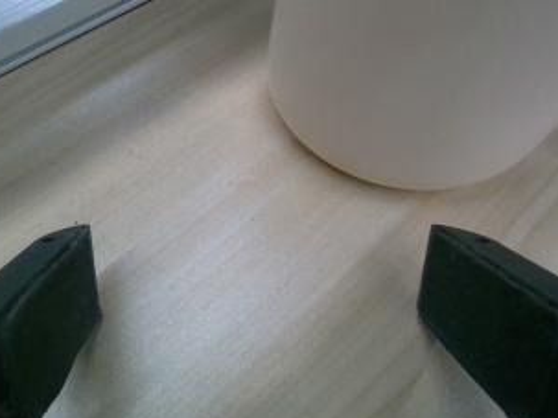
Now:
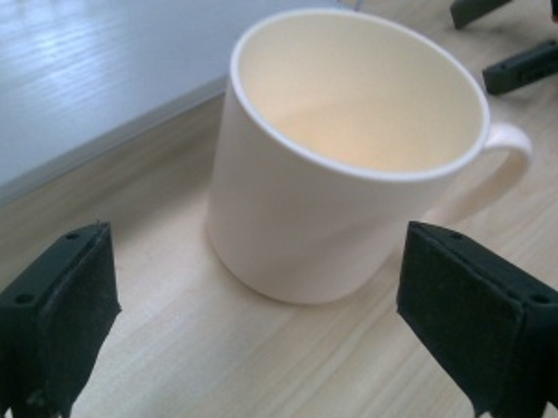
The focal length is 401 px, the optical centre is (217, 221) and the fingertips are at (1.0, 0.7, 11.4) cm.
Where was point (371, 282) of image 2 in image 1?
[526, 162]
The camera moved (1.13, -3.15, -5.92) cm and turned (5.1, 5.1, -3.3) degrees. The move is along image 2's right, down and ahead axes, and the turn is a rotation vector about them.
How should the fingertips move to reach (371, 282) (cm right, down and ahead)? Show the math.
In image 1: (526, 162)
Lens distortion: small
Corrected for the turn = (526, 162) rotated by (-5.1, -5.1, 3.3) degrees = (472, 216)
Parallax in x = 472 − 371 = 101 px
Pixels from centre = 472 − 217 = 255 px
Depth = (focal length × move right − pixels from centre × move ahead) ÷ parallax = (401 × 1.13 − 255 × (-5.92)) ÷ 101 = (453.13 − (-1509.6)) ÷ 101 = 1962.73 ÷ 101 = 19.4 cm
Right of the camera = (x − centre x) × depth ÷ focal length = (371 − 217) × 19.4 ÷ 401 = 7.5 cm
Down from the camera = (y − centre y) × depth ÷ focal length = (282 − 221) × 19.4 ÷ 401 = 3.0 cm
From the fingertips = (right, down, depth) − fingertips = (7.5, 3.0, 19.4) − (1.0, 0.7, 11.4) = (6.5, 2.3, 8.0) cm
Is that point where the fingertips would close? no
